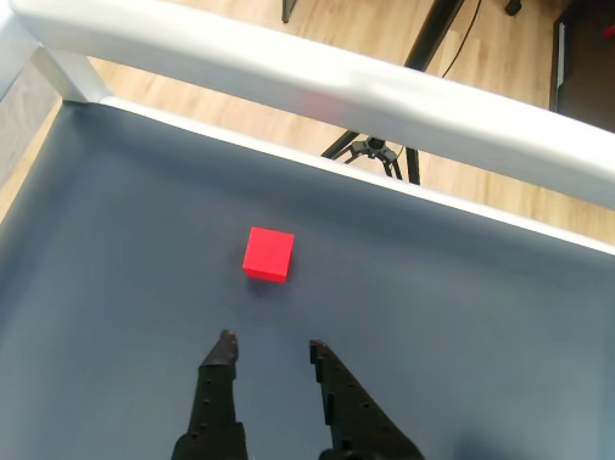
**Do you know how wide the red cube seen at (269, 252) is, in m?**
about 0.03 meters

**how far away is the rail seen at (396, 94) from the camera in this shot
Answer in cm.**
about 16 centimeters

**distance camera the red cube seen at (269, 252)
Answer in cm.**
about 21 centimeters

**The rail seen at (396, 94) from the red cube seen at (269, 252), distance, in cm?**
about 12 centimeters

